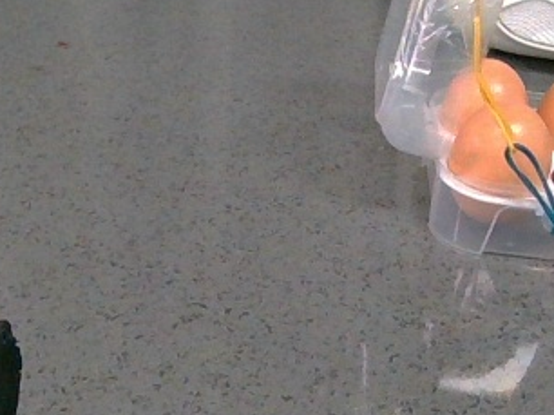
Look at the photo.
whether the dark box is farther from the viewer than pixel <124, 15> I can't find the dark box in this picture.
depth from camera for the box Around 30.6 cm.
